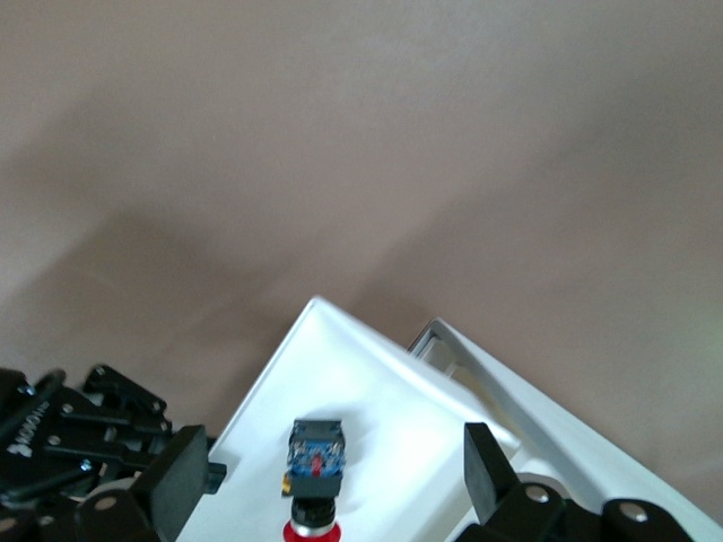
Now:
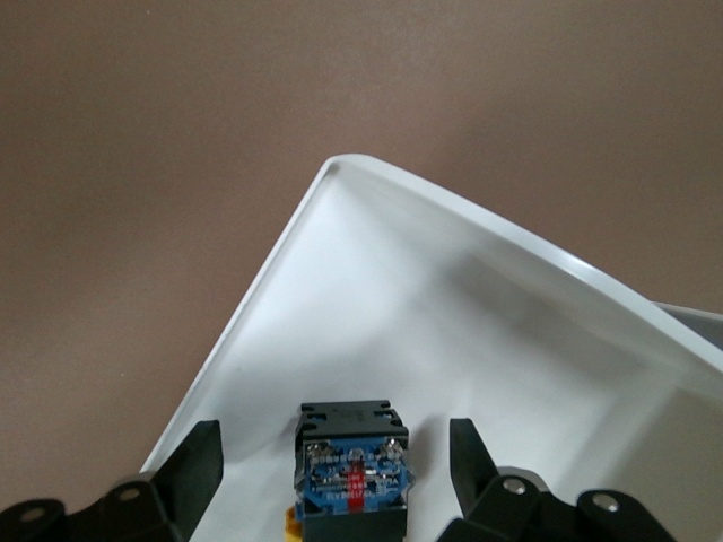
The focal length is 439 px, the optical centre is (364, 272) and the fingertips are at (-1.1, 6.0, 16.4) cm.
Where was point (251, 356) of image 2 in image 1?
[268, 396]
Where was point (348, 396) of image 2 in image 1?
[319, 417]
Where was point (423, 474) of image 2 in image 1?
[352, 462]
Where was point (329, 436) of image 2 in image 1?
[305, 439]
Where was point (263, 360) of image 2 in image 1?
[274, 398]
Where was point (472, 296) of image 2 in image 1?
[379, 375]
